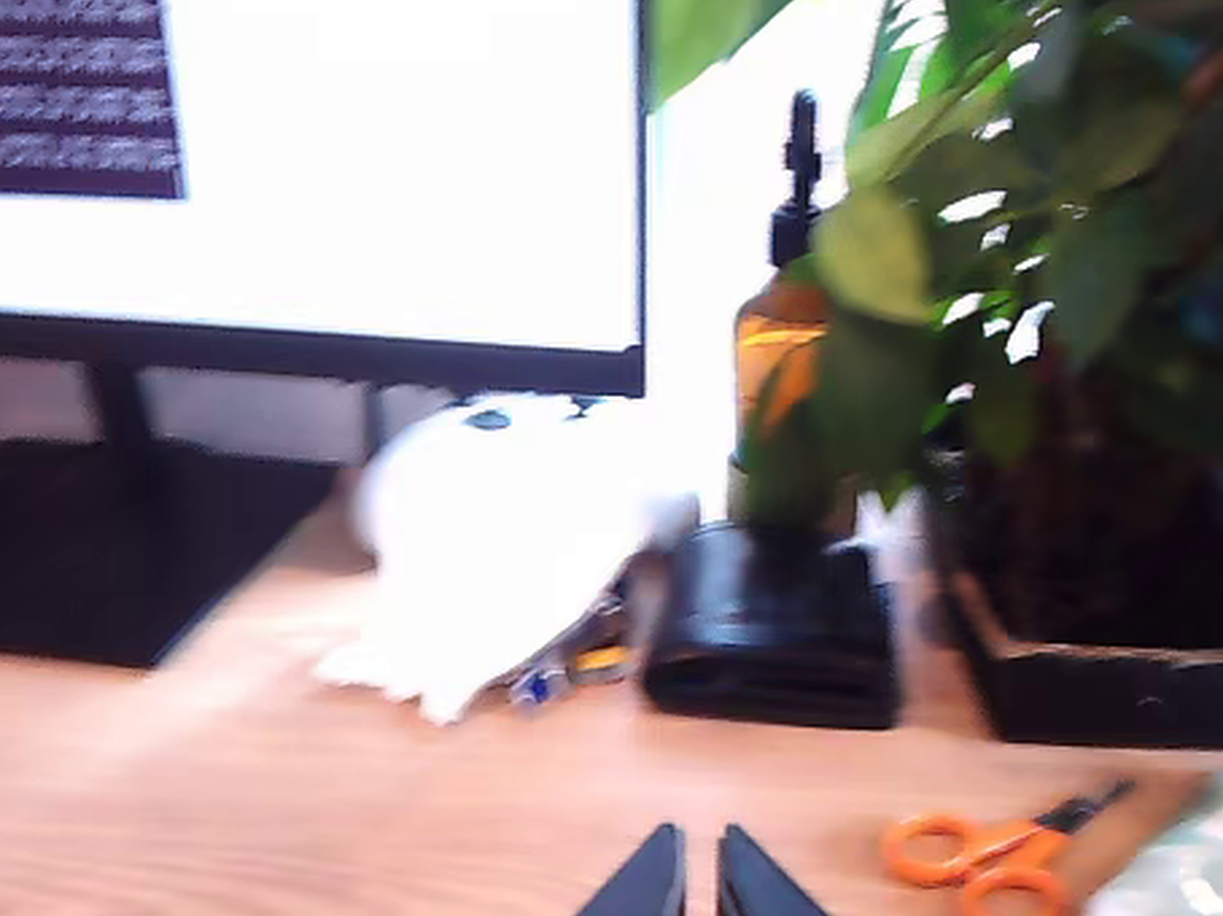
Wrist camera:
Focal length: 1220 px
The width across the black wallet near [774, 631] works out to 8.5 cm.
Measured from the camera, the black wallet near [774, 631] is 45.1 cm away.
